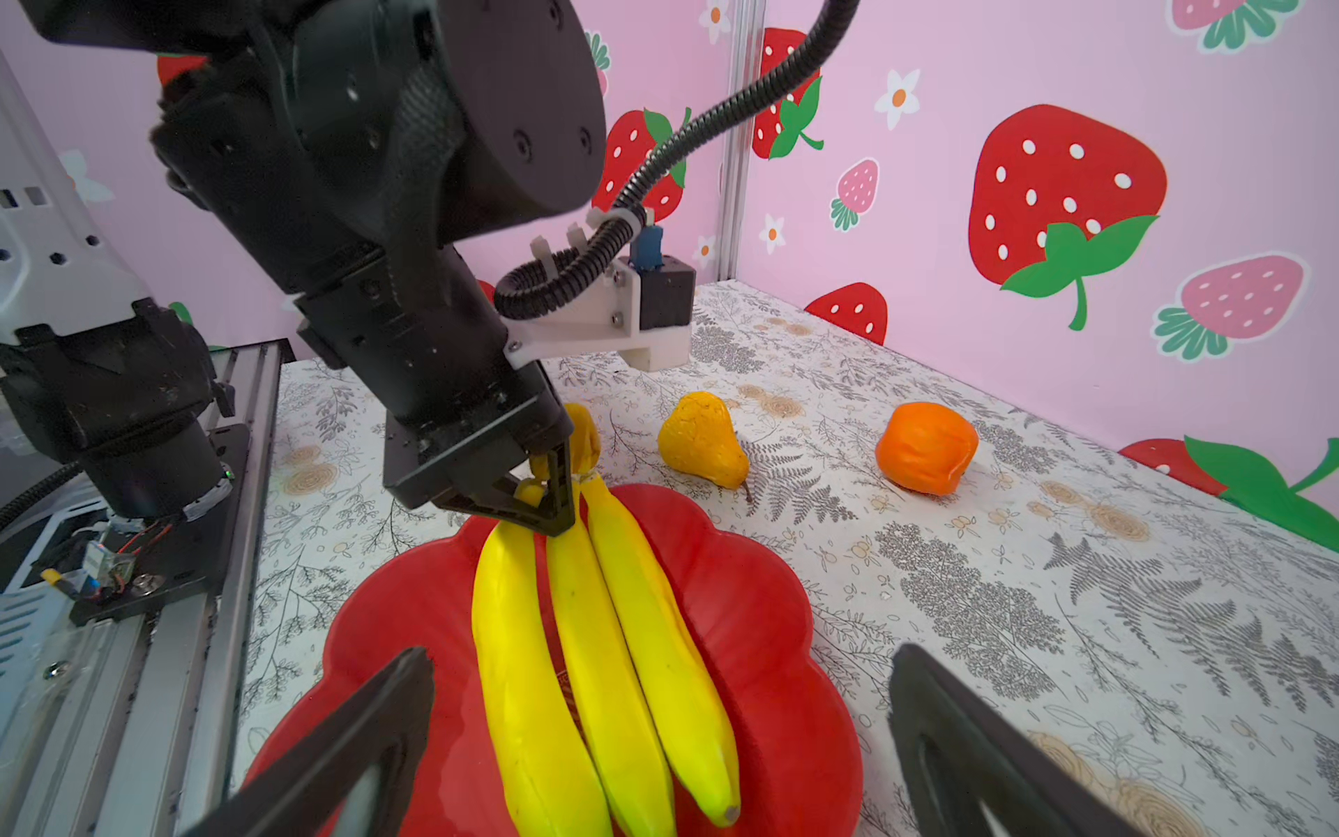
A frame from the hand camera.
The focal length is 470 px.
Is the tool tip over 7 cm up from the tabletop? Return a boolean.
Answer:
True
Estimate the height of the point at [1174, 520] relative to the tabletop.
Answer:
Approx. 0.0 cm
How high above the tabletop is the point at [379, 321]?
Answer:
Approx. 20.8 cm
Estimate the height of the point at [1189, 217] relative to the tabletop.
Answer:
Approx. 20.1 cm
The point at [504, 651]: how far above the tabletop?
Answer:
Approx. 6.6 cm
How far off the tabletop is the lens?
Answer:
Approx. 26.7 cm
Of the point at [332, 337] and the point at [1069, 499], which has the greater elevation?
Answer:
The point at [332, 337]
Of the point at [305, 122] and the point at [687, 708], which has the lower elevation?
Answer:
The point at [687, 708]
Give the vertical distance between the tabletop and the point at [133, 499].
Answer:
Approx. 3.7 cm
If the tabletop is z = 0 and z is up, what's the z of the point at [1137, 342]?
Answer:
Approx. 9.1 cm
